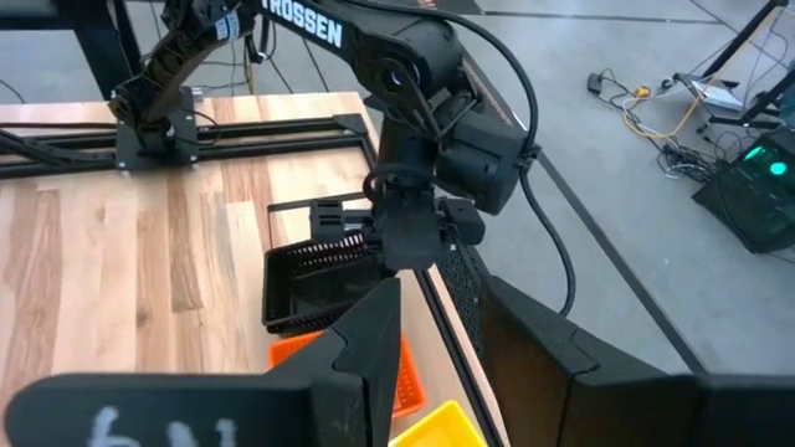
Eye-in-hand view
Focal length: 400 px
left or right of the gripper, the yellow basket near [442, 428]?
[1] left
[2] right
Answer:
2
Along the hand's up/down axis, how far is the yellow basket near [442, 428] from the gripper's pointing line?
[1] 0.32 m down
[2] 0.32 m up
Answer:
1
If I'm the end effector, what's the offset to the red-orange basket near [410, 395] from my fingertips?
[1] 0.00 m left; 0.29 m down; 0.27 m forward
[2] 0.00 m left; 0.29 m up; 0.27 m forward
Answer:
1
If the hand keeps moving straight where it points, how far until the fingertips are level with the yellow basket near [442, 428]?
[1] 0.16 m
[2] 0.11 m
[3] 0.07 m
[4] 0.24 m
Answer:
4
